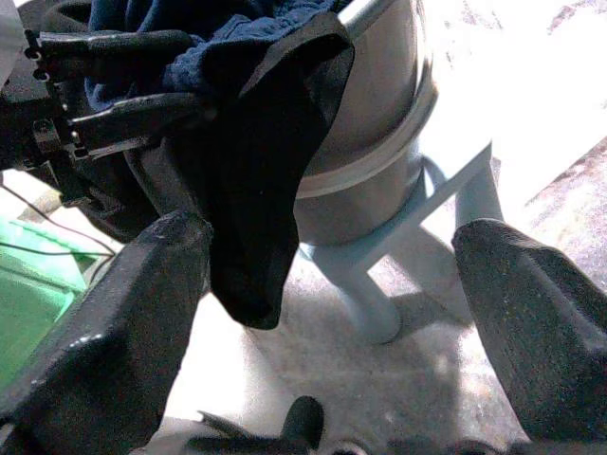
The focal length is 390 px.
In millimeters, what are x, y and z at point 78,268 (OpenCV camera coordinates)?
(-553, 109, 935)

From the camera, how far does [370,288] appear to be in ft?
1.845

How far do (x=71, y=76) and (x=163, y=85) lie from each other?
4.6 centimetres

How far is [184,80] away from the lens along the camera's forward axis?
0.666 feet

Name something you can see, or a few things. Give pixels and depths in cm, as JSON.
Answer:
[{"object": "round tub", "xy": [380, 122], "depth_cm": 32.6}, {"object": "black garment", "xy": [266, 191], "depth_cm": 24.5}]

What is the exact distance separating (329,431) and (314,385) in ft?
0.257

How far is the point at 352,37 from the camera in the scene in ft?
0.728

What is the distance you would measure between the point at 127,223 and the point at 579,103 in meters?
0.830

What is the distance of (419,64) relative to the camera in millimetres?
352

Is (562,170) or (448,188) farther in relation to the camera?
(562,170)

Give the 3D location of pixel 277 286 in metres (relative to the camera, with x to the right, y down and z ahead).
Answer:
(-0.018, 0.044, 0.269)

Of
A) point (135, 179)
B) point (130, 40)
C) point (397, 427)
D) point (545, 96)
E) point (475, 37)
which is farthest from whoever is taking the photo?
point (475, 37)

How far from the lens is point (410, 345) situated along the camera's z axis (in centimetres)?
65.6

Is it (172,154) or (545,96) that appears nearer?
(172,154)

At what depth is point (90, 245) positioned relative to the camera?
1.068m

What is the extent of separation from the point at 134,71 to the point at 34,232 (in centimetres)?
95.4

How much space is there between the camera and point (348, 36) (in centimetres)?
20.1

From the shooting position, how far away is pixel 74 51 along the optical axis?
0.194m
